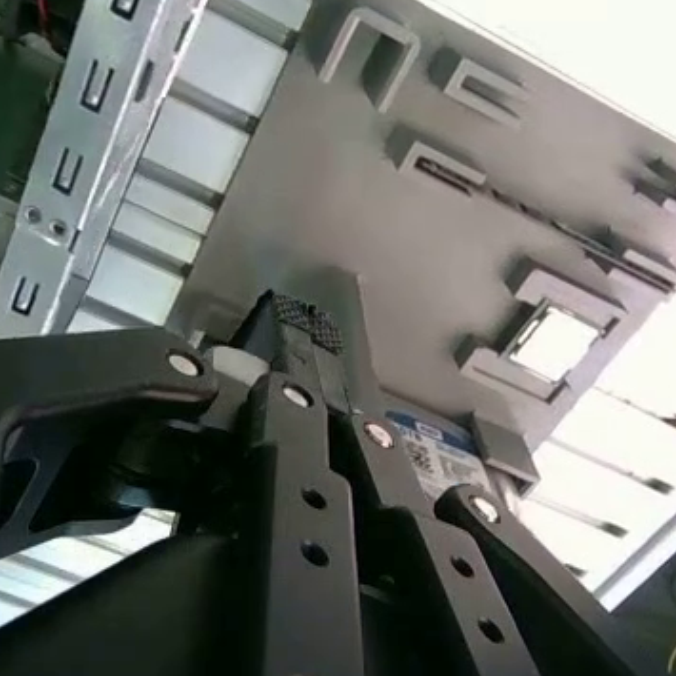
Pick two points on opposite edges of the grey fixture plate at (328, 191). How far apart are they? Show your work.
True span ≈ 21.4 cm
Edges: (252, 140), (632, 330)
Apparent span = √((632 - 252)² + (330 - 140)²) = 425 px
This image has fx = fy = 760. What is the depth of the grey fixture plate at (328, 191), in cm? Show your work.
Depth = focal length · true span / apparent span = 760 · 21.4 / 425 = 38.3 cm
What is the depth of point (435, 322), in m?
0.383
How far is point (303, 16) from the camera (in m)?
0.318
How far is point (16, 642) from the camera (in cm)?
6.8
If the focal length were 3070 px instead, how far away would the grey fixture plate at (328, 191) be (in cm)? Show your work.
Depth = focal length · true span / apparent span = 3070 · 21.4 / 425 = 154.6 cm
